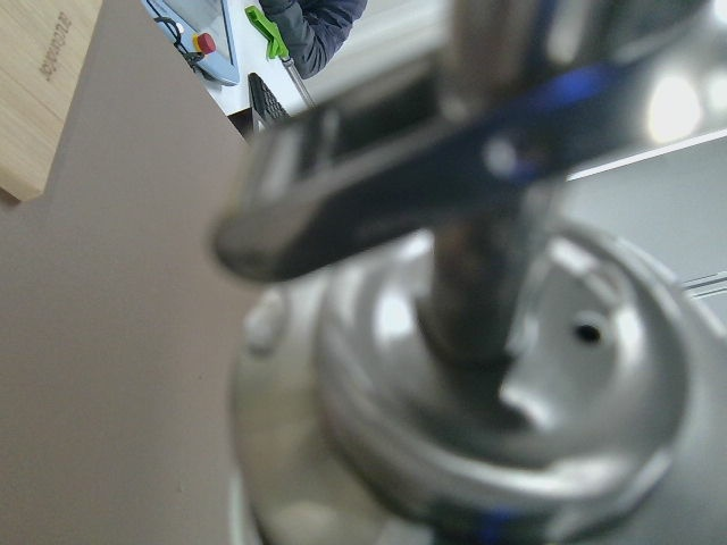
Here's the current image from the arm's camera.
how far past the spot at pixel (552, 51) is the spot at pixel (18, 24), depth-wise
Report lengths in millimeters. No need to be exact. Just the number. 247
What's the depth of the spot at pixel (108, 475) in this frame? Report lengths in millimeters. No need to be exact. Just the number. 337
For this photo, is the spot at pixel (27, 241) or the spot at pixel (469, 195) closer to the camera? spot at pixel (469, 195)
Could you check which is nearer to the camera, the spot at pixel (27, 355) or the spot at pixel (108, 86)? spot at pixel (27, 355)
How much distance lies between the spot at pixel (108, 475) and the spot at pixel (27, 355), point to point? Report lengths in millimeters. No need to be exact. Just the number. 94
